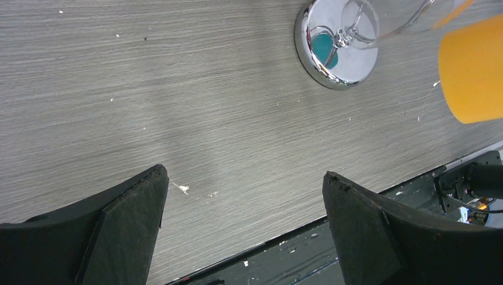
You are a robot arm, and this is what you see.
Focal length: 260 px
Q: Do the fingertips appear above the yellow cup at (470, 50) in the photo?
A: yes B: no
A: B
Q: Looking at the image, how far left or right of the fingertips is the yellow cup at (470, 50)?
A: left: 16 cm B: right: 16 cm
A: B
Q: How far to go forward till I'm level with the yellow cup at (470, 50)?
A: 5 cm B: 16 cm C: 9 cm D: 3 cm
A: C
